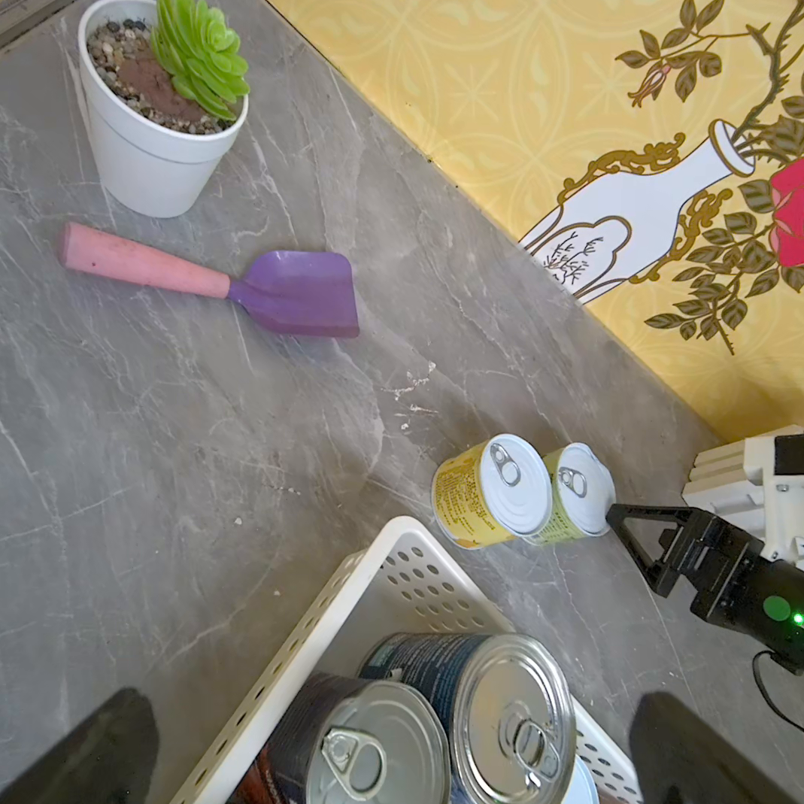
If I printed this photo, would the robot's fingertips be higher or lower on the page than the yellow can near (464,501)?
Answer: Lower.
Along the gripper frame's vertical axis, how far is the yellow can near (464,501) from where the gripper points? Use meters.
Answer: Down by 0.125m.
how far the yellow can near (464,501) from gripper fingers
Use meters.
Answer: 0.289m.
